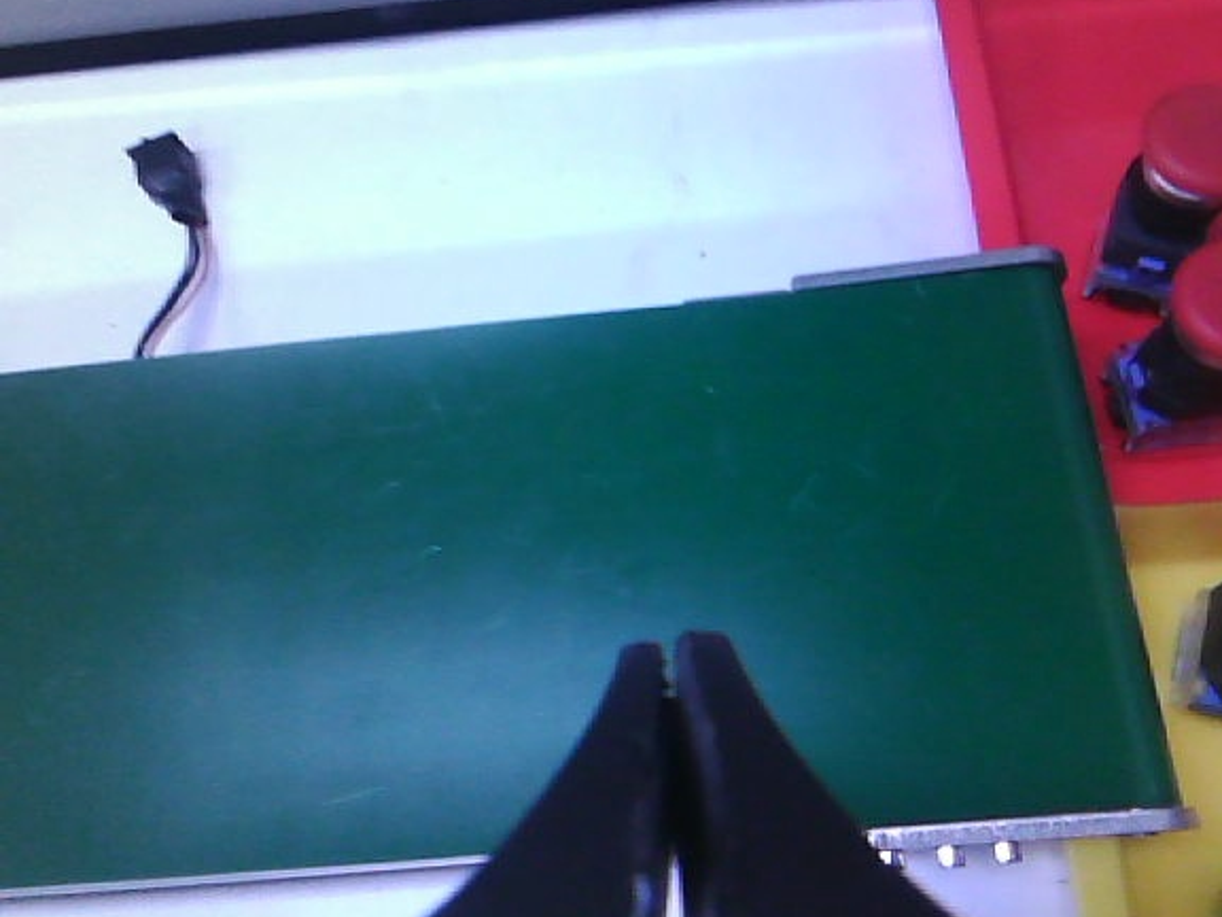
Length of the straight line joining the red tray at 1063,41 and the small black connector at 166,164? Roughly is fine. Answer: About 357 mm
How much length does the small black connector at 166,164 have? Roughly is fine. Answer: About 37 mm
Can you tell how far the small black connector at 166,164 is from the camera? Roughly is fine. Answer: About 416 mm
